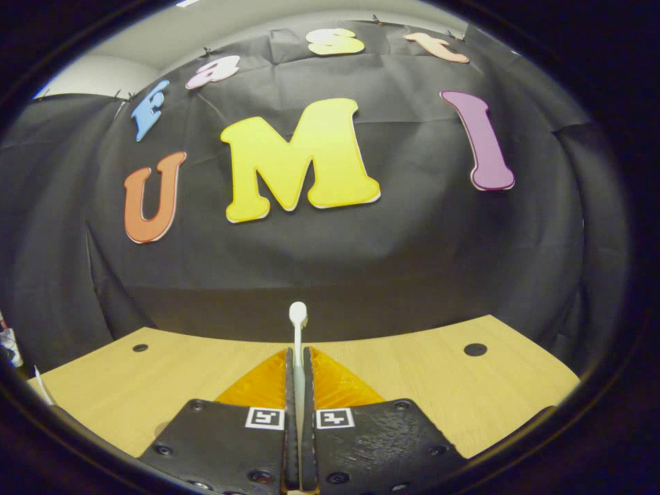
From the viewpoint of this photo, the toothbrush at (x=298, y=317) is 6.8 inches away.
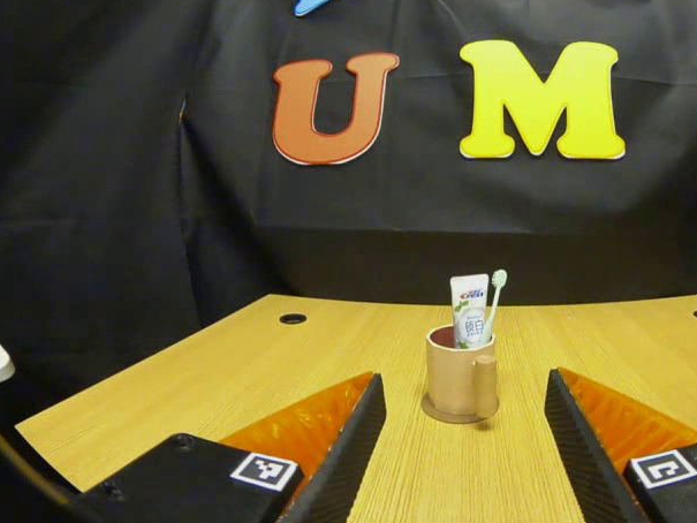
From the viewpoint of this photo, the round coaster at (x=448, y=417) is 14.1 inches away.
